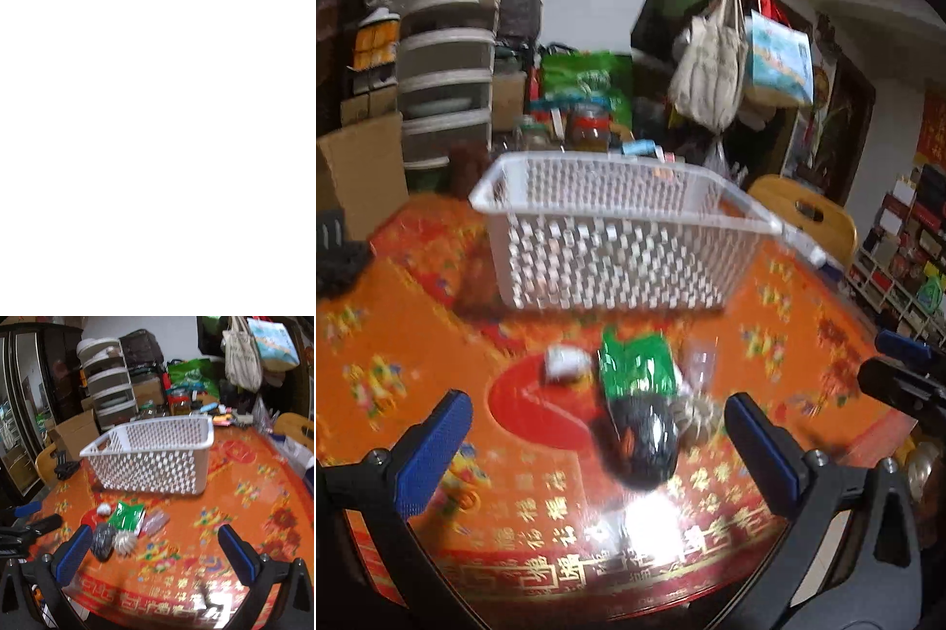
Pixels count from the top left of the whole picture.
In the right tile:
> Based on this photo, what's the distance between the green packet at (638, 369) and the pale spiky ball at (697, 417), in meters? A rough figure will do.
0.07m.
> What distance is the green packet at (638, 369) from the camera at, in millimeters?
255mm.
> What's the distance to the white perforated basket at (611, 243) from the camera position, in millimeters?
248mm.
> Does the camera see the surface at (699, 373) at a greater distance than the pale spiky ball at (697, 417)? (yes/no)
Yes.
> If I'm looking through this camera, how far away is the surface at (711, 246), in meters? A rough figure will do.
0.27m.
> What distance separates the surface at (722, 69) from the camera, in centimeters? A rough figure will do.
68cm.
